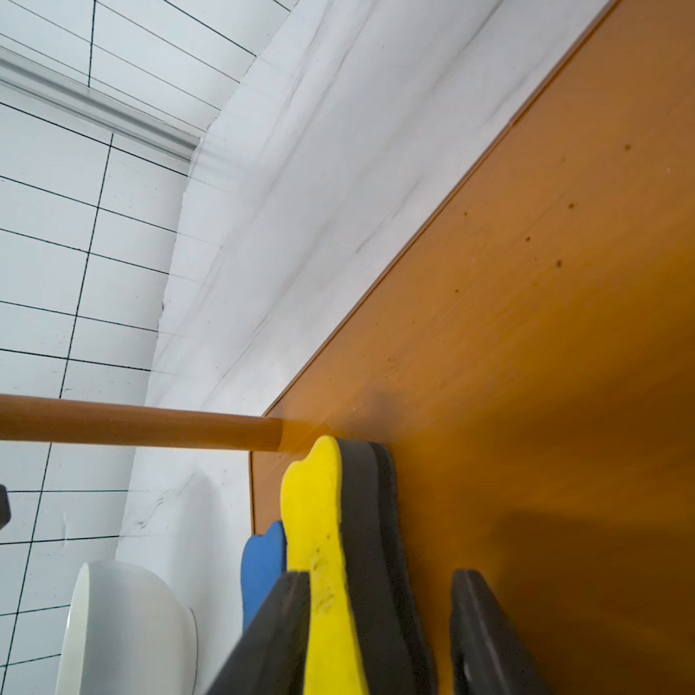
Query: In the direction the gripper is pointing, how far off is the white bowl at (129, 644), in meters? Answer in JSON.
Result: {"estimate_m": 0.08}
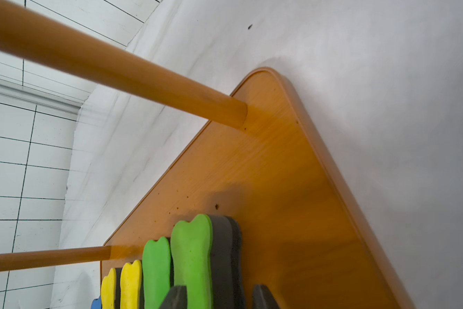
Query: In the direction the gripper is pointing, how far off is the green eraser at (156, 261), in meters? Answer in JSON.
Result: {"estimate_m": 0.05}
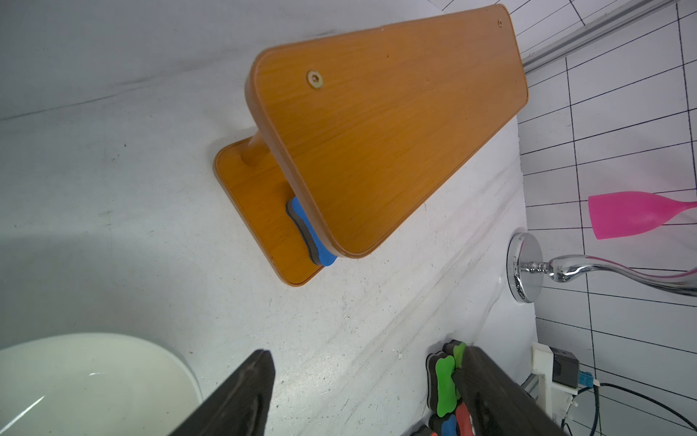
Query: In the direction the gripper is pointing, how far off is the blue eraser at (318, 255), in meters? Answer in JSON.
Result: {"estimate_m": 0.13}
